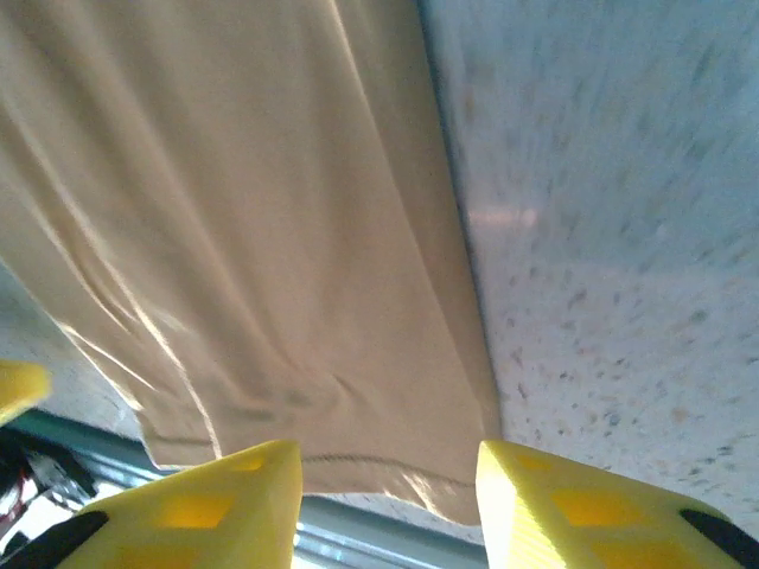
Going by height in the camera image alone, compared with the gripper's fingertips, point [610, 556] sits lower.
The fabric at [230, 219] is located 9 cm from the end effector's fingertips.
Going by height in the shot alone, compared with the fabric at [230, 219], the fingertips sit lower.
